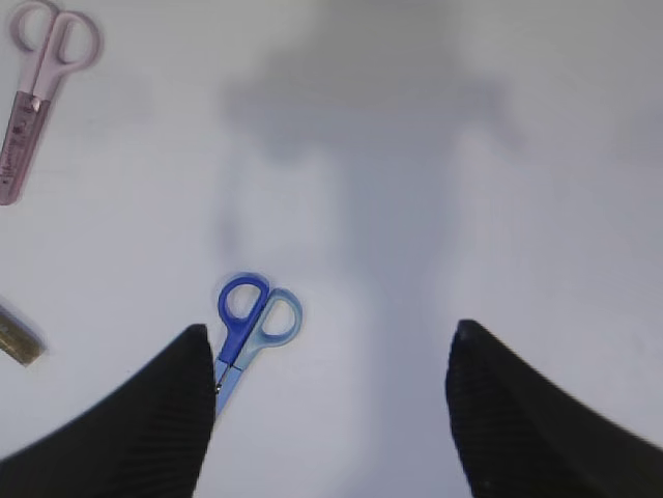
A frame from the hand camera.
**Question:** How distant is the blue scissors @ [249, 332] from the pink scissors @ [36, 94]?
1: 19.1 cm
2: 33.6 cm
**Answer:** 1: 19.1 cm

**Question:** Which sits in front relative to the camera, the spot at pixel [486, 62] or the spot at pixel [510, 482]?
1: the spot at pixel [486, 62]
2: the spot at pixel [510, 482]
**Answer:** 2: the spot at pixel [510, 482]

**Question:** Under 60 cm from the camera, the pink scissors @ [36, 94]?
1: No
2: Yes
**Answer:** 2: Yes

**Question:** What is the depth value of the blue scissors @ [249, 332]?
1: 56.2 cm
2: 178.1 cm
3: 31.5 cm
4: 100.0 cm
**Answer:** 3: 31.5 cm

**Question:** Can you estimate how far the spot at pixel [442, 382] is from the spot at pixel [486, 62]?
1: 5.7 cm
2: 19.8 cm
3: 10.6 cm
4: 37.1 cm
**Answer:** 2: 19.8 cm

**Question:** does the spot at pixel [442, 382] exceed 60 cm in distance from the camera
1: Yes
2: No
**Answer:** 2: No

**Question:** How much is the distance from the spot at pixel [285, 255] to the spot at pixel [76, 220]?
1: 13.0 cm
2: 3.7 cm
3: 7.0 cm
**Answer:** 1: 13.0 cm

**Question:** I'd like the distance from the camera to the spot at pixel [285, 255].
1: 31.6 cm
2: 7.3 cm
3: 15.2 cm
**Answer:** 1: 31.6 cm

